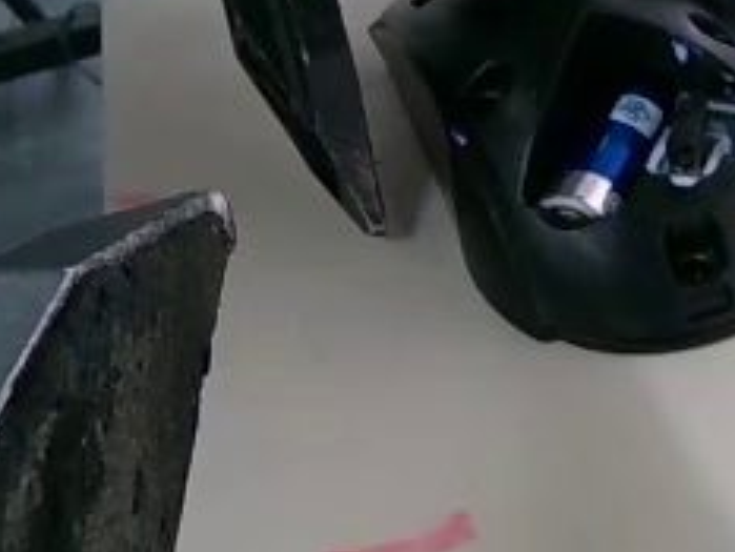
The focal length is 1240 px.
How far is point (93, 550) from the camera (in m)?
0.071
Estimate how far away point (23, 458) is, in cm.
6.4
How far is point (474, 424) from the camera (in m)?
0.172
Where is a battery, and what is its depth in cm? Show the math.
Position in the image: (588, 193)
Edges: (567, 219), (656, 104)
Size in pixels = √((656 − 567)² + (219 − 104)²) = 145 px
True size ≈ 2.4 cm
Depth = focal length × true size ÷ size in pixels = 1240 × 2.4 ÷ 145 = 20.5 cm
